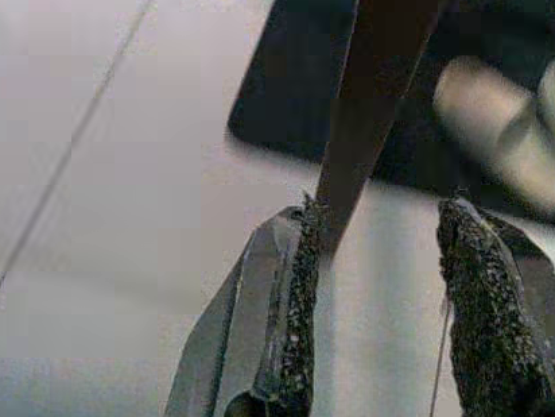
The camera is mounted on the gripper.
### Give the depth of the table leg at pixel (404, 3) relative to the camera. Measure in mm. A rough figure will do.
224 millimetres

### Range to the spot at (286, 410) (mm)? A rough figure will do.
72 millimetres

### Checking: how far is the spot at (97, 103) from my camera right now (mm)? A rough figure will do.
857 millimetres

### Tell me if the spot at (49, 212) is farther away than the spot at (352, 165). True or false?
True

